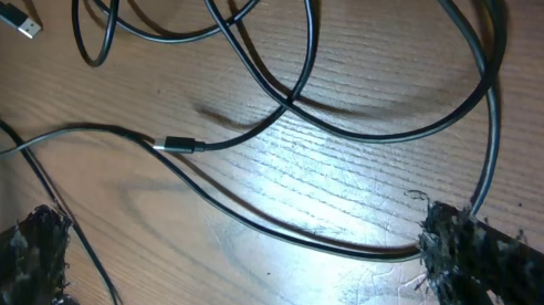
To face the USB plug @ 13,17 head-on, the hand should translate 18cm left and 2cm up.
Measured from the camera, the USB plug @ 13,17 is 28cm away.
